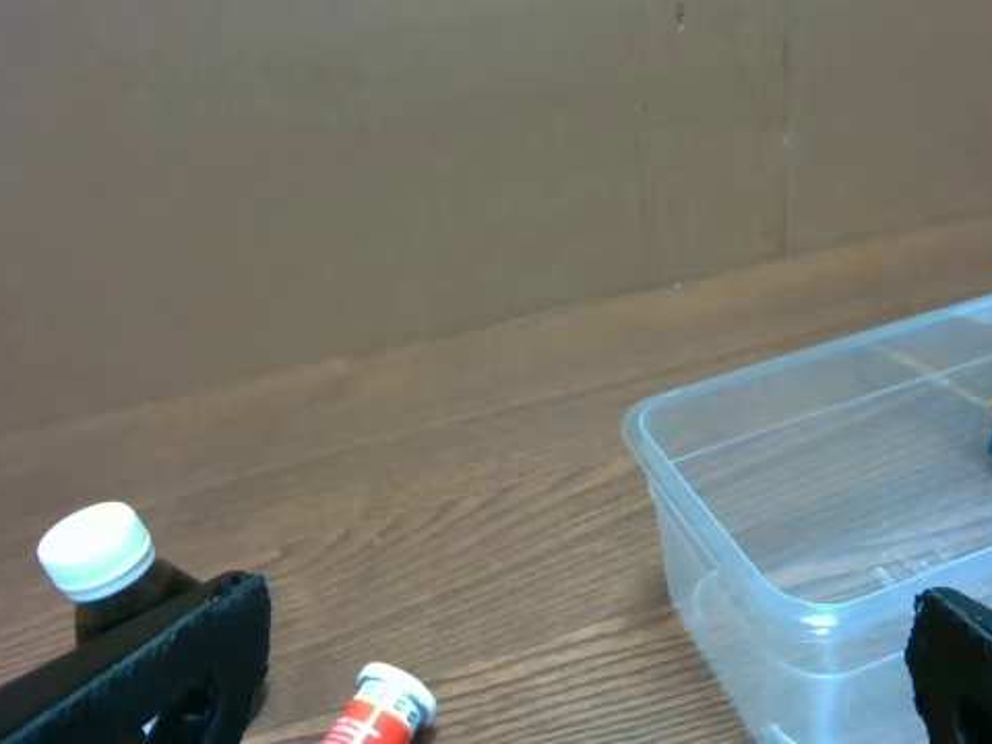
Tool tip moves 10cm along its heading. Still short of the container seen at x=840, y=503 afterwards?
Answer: Yep
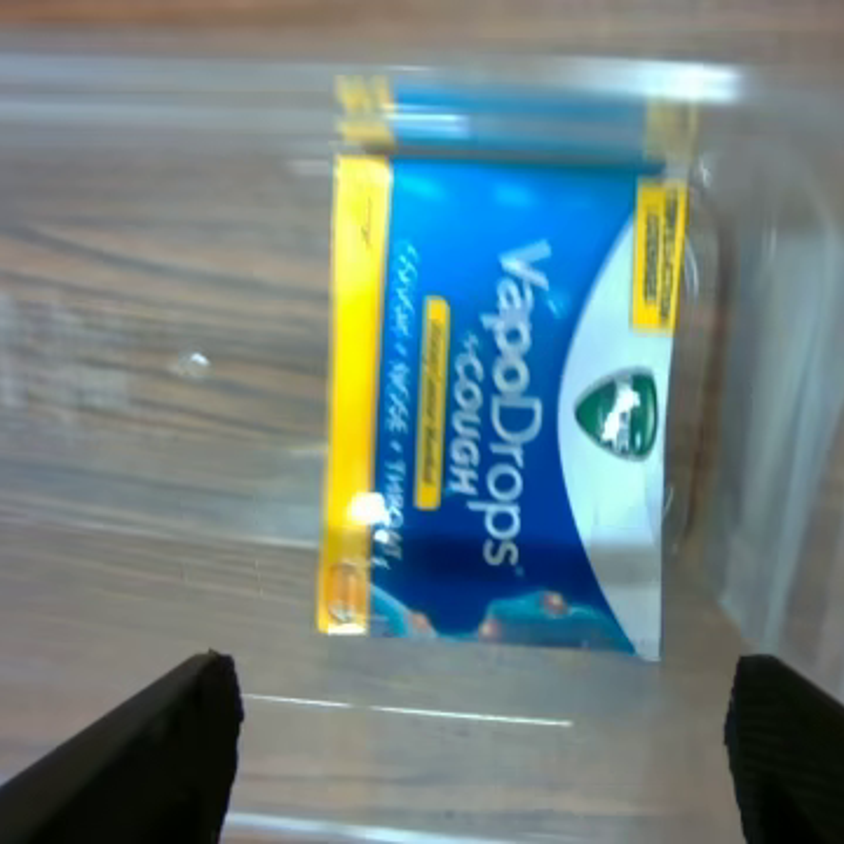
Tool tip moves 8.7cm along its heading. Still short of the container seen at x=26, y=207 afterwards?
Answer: Yep
